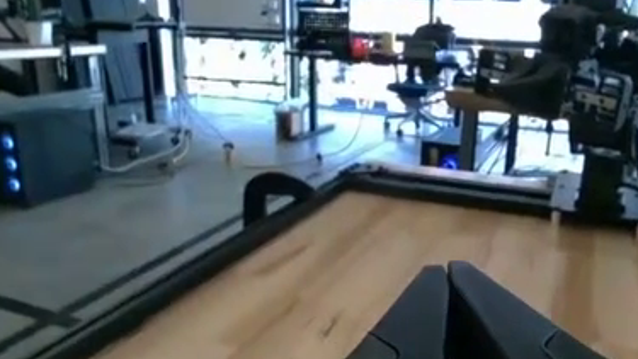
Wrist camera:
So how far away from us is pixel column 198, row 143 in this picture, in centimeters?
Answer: 460.8
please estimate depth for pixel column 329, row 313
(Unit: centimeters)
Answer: 49.1
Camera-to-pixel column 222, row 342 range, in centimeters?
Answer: 45.3
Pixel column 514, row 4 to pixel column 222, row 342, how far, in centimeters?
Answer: 427.9
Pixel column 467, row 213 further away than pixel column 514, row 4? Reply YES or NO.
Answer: NO
